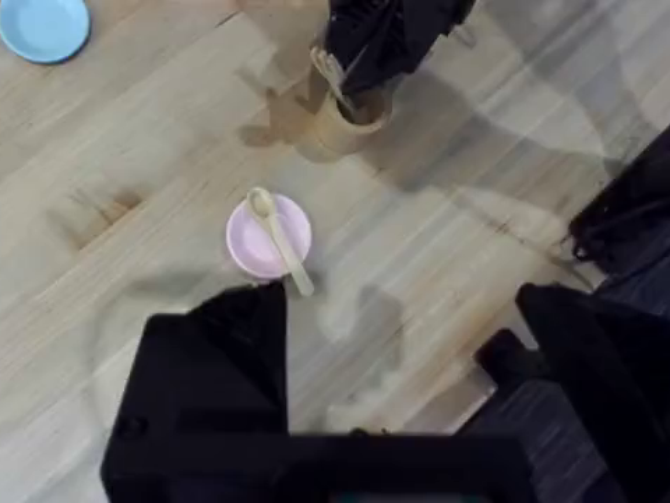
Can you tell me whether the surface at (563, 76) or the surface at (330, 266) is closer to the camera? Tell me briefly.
Looks like the surface at (330, 266).

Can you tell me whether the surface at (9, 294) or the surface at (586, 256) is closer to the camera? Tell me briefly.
Looks like the surface at (9, 294).

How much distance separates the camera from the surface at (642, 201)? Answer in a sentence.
It's 0.504 meters away.

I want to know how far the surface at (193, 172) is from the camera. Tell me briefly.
Around 0.467 meters.

